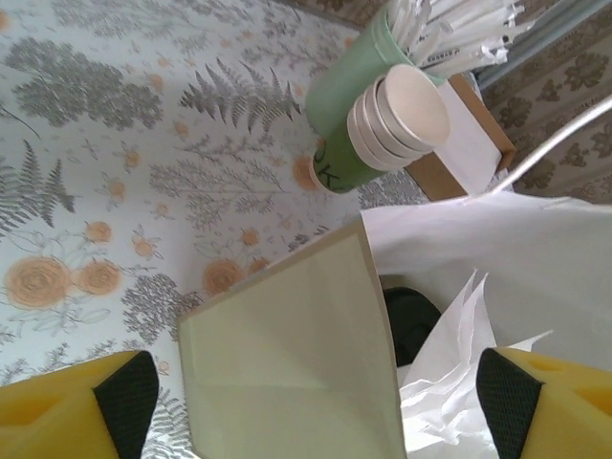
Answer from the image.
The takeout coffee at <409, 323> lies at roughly twenty-nine centimetres from the camera.
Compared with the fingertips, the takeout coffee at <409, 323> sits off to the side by eight centimetres right.
